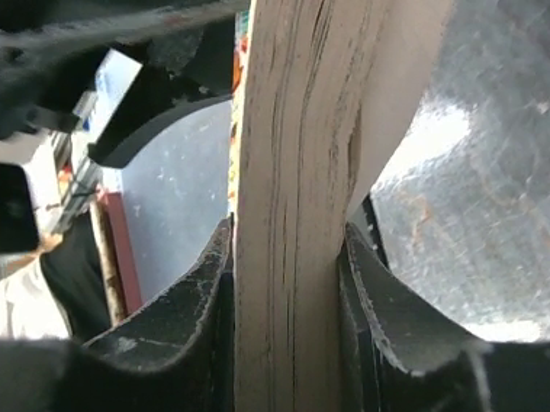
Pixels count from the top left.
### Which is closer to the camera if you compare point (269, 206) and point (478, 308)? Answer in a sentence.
Looking at point (269, 206) and point (478, 308), the camera sits closer to point (269, 206).

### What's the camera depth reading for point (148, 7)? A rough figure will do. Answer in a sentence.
Point (148, 7) appears at a camera distance of 16 cm.

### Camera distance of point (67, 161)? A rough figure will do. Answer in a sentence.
The z-distance from the camera to point (67, 161) is 90 cm.

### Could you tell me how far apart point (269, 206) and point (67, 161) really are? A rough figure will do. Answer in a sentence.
A straight line from point (269, 206) to point (67, 161) would be 86 cm long.

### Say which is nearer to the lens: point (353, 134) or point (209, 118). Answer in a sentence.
Out of point (353, 134) and point (209, 118), closest to the camera is point (353, 134).

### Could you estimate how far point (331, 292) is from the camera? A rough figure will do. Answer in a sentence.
The distance from the camera to point (331, 292) comes out to 10 cm.

